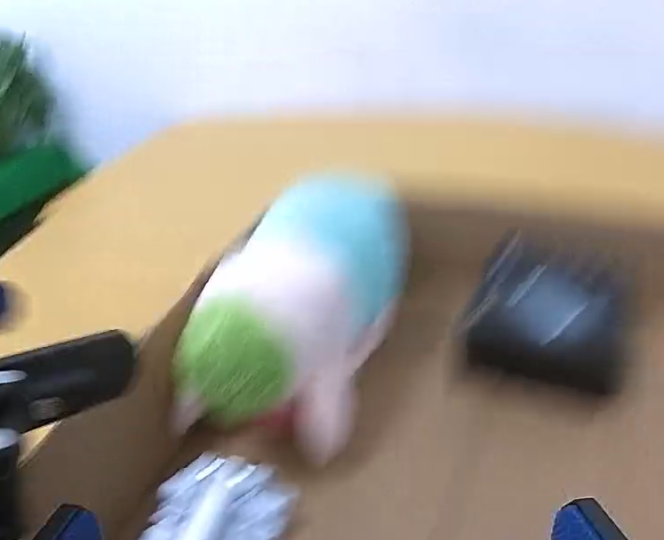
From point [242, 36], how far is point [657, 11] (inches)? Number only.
26.0
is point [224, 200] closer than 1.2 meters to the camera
Yep.
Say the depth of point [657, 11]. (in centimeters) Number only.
61.4
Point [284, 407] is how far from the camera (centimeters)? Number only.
26.4
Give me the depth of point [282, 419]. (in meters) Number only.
0.282
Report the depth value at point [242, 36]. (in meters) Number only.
0.874
